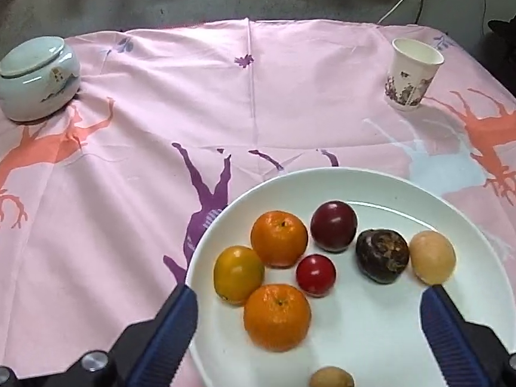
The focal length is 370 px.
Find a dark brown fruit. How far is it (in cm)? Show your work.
Pixel: (382, 253)
Edge pixels: (382, 229), (382, 283)
Apparent size = 283 - 229 = 54 px
Real size ~ 4.3 cm
Distance = focal length * real size / apparent size = 370 * 4.3 / 54 = 29.5 cm
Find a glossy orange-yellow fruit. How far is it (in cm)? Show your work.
Pixel: (276, 309)
Edge pixels: (244, 313), (309, 321)
Apparent size = sqrt((309 - 244)**2 + (321 - 313)**2) = 65 px
Real size ~ 4.3 cm
Distance = focal length * real size / apparent size = 370 * 4.3 / 65 = 24.5 cm
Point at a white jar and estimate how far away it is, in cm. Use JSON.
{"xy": [37, 80], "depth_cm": 36.4}
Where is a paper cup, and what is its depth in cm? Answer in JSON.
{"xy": [415, 64], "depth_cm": 42.4}
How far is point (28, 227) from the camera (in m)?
0.28
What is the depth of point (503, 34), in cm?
105.9
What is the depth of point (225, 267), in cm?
24.5
